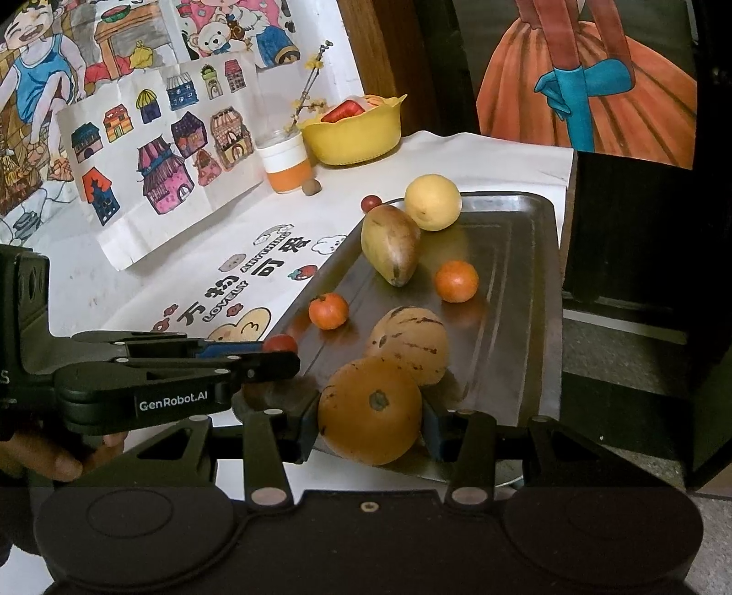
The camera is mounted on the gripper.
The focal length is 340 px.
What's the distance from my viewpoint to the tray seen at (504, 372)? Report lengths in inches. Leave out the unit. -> 7
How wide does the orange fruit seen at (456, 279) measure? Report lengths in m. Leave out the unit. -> 0.03
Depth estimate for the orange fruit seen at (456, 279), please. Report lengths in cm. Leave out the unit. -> 23
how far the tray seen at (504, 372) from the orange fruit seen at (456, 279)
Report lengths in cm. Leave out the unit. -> 8
